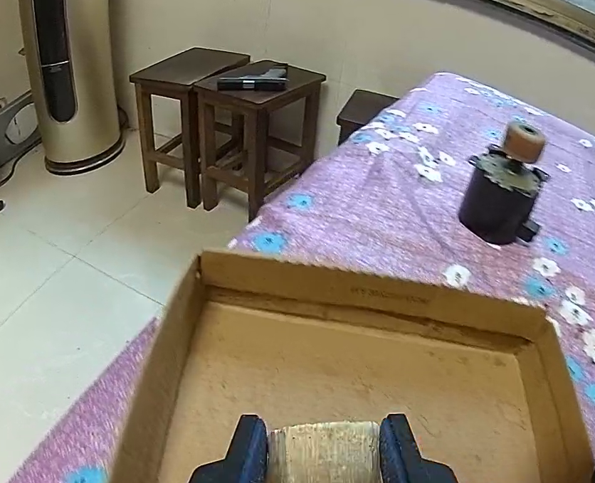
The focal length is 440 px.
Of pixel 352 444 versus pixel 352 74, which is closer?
pixel 352 444

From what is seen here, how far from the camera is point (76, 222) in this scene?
1.45m

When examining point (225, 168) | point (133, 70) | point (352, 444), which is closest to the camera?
point (352, 444)

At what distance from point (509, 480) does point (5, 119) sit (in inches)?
82.62

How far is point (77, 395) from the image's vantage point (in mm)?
958

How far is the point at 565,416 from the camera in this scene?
183 mm

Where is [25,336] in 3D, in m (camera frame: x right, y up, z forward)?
(-0.790, -0.238, 1.073)

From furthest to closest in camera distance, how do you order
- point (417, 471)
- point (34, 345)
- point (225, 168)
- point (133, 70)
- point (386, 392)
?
1. point (133, 70)
2. point (225, 168)
3. point (34, 345)
4. point (386, 392)
5. point (417, 471)

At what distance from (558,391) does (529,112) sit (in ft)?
1.70

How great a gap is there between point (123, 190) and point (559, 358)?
64.38 inches

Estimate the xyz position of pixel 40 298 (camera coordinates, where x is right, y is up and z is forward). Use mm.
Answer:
(-792, -144, 1183)

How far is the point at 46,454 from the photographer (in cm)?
16.8

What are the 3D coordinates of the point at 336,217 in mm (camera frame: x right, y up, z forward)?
(27, 17, 313)

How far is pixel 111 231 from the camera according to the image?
1421 millimetres

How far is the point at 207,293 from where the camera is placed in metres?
0.23

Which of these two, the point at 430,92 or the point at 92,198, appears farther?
the point at 92,198

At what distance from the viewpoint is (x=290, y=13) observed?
1.33 metres

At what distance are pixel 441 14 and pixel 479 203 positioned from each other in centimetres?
106.8

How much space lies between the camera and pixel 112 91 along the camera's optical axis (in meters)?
1.68

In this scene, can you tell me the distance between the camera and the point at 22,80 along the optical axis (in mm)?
1567

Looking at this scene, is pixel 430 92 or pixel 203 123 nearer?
pixel 430 92

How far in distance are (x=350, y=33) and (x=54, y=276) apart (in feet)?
3.94

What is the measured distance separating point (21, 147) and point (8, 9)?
674 millimetres
